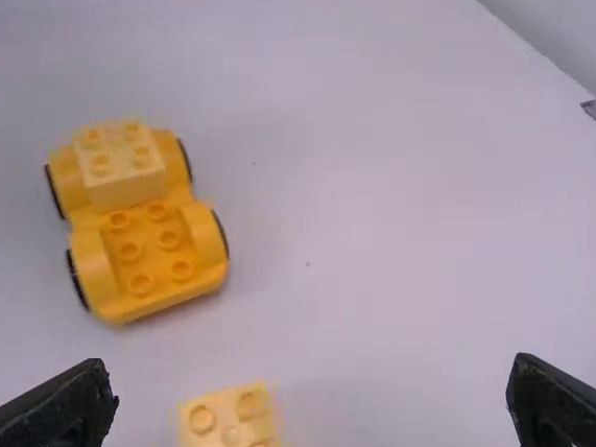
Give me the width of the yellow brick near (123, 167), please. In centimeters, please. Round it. 3 centimeters
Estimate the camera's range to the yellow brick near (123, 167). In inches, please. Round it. 7 inches
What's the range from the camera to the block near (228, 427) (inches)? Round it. 5 inches
